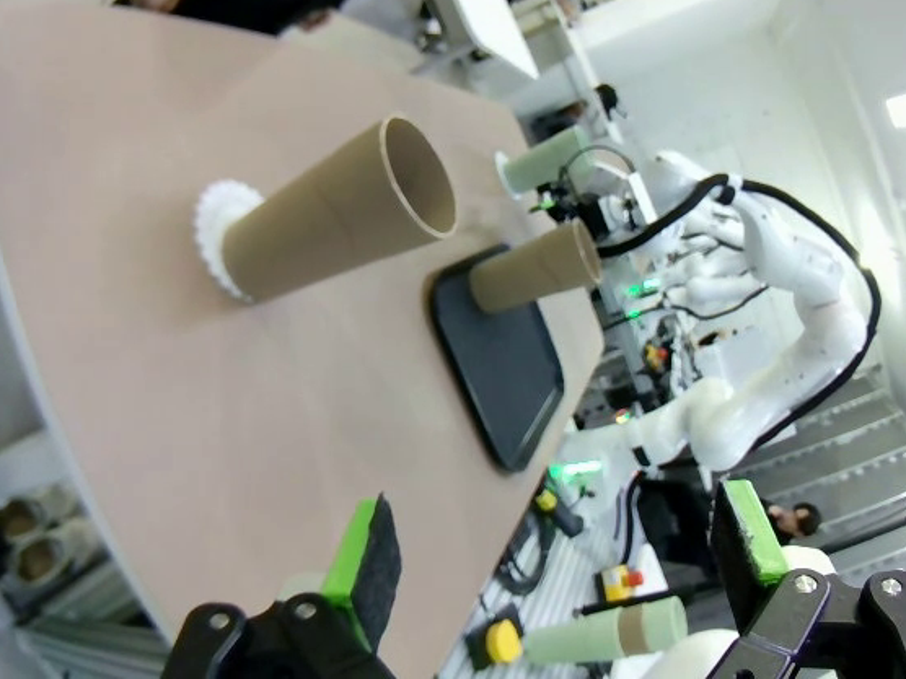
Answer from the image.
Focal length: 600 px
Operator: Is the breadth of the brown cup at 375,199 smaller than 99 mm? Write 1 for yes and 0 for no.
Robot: 1
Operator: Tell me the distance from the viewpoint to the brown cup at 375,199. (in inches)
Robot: 13.3
